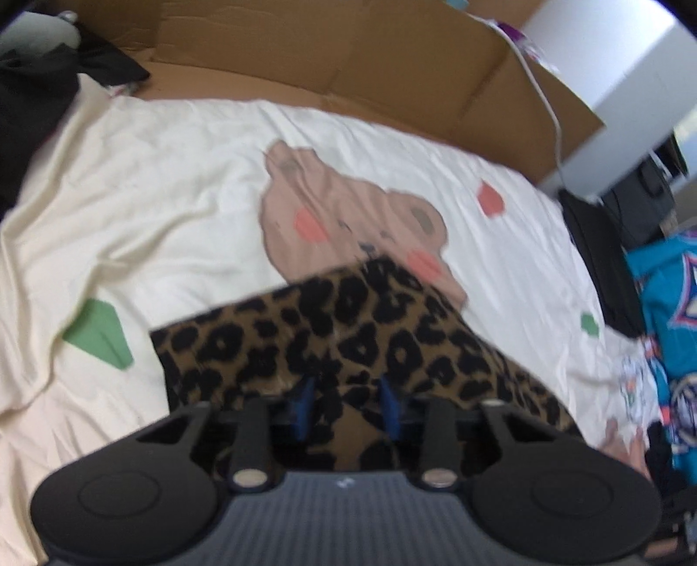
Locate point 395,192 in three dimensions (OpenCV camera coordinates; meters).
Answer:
(0.054, -0.121, 0.327)

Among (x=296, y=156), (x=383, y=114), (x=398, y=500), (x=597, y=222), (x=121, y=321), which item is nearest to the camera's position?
(x=398, y=500)

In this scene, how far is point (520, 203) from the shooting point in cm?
43.7

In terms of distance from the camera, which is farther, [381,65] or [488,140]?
[488,140]

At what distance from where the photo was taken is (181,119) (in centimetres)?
25.8

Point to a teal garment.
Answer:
(671,296)

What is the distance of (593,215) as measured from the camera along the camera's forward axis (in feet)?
1.679

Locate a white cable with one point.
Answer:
(545, 100)

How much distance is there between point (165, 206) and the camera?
0.214 metres

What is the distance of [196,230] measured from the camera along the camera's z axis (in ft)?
0.712

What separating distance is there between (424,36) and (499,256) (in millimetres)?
322

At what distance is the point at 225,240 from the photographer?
8.83 inches

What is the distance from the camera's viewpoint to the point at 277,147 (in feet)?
0.930

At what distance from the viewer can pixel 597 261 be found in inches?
17.40

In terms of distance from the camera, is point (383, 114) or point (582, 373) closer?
point (582, 373)

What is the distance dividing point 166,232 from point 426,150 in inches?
13.64

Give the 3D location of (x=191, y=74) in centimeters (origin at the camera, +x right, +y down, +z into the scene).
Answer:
(-21.8, -33.0, 33.2)

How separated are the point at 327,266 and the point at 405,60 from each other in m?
0.349

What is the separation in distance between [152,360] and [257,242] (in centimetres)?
11.6
